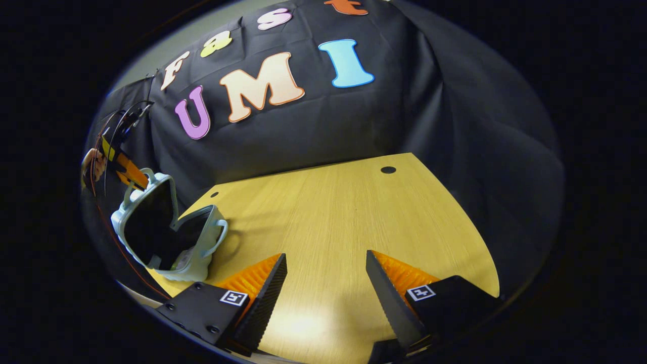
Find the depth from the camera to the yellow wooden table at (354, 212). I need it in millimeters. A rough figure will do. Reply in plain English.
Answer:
It's roughly 413 mm from the lens.
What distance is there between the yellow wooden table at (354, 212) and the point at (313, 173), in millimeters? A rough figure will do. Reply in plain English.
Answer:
It comes to 328 mm.
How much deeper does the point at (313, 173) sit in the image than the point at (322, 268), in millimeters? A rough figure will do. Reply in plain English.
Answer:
About 395 mm further away.
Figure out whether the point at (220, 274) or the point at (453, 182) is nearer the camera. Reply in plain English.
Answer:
the point at (220, 274)
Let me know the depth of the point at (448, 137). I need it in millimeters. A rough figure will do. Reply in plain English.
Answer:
The point at (448, 137) sits about 609 mm away.
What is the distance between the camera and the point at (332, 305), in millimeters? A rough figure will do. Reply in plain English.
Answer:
207 mm.
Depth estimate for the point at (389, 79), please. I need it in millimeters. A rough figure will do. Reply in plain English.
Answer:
About 495 mm from the camera.
